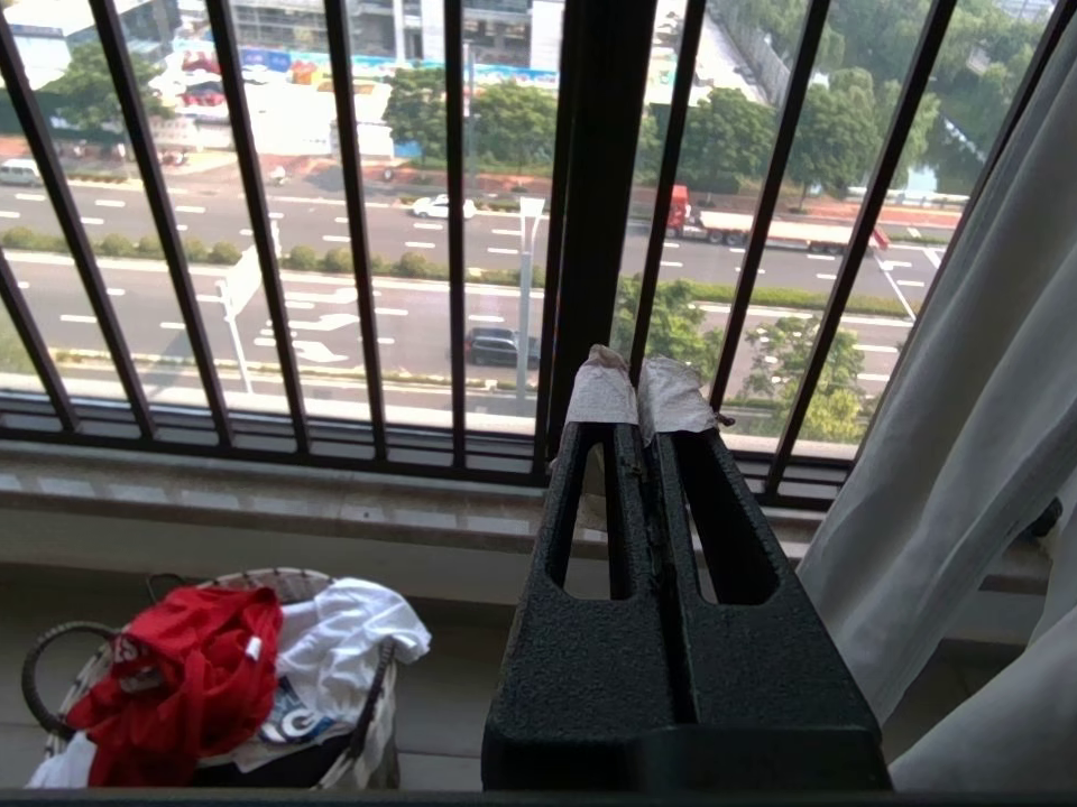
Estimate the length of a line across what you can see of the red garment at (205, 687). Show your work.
Physical size ≈ 19.4 cm
Edge pixels: (94, 687), (274, 687)
Size in pixels = 274 - 94 = 180 px
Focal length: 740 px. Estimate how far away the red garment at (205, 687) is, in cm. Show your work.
Distance from the camera = focal length · physical size / size in pixels = 740 · 19.4 / 180 = 79.8 cm
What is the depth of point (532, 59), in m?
0.81
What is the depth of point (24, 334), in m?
1.04
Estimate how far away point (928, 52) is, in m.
0.76
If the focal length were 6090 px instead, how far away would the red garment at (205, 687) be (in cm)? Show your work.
Distance from the camera = focal length · physical size / size in pixels = 6090 · 19.4 / 180 = 656.4 cm
